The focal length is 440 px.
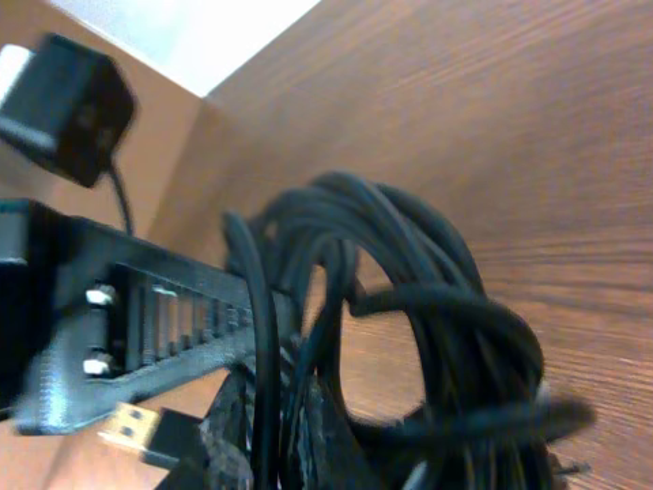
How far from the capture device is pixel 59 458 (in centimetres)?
68.6

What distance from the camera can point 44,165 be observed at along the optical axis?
151mm

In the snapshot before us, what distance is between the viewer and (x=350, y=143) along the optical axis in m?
0.40

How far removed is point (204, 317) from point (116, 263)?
34 mm

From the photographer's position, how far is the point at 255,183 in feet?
1.72

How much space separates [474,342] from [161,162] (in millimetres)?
842

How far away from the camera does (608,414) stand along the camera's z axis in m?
0.18

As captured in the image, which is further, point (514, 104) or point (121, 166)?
point (121, 166)

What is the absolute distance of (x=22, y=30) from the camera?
706 millimetres

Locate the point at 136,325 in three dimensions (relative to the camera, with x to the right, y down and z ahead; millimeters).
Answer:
(-63, 27, 142)

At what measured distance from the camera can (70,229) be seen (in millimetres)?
135

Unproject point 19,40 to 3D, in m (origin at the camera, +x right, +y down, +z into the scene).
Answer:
(-0.524, -0.351, 0.703)

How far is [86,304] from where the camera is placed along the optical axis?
0.439 feet

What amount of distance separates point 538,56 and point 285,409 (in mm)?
276

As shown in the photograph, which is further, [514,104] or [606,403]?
[514,104]

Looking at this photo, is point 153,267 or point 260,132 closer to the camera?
point 153,267

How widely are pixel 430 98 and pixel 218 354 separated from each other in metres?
0.27

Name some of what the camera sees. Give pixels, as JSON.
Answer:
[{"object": "gold-tipped USB plug", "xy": [132, 429]}]
